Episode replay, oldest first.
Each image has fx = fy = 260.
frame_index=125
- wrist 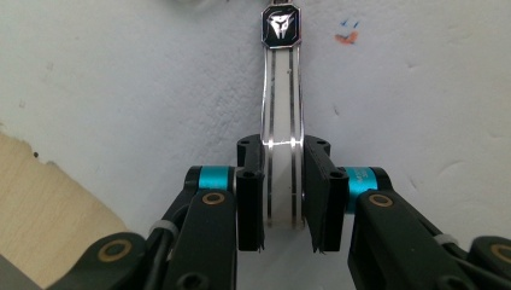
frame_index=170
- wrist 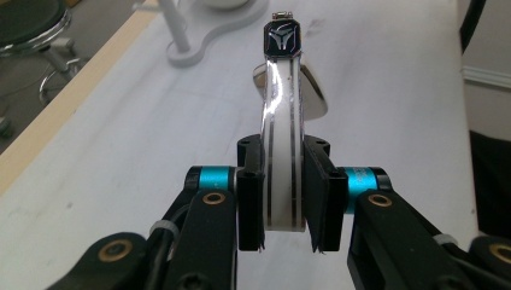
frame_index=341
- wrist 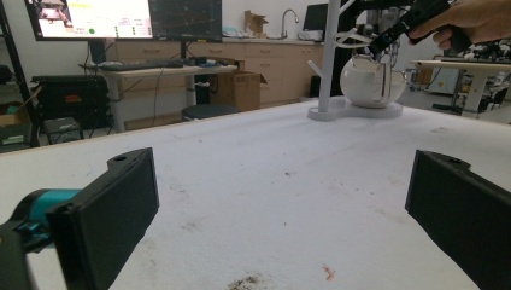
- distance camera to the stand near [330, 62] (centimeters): 49.1
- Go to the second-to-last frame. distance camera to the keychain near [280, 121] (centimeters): 9.2
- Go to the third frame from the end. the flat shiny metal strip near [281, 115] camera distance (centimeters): 9.2
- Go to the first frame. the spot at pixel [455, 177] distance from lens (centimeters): 10.8
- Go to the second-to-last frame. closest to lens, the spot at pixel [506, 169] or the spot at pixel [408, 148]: spot at pixel [408, 148]
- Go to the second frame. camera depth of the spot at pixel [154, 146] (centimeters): 33.1
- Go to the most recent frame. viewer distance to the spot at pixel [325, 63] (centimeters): 49.6
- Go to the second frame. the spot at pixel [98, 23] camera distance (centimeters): 162.7
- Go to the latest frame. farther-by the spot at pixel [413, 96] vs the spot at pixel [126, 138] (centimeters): 339.8
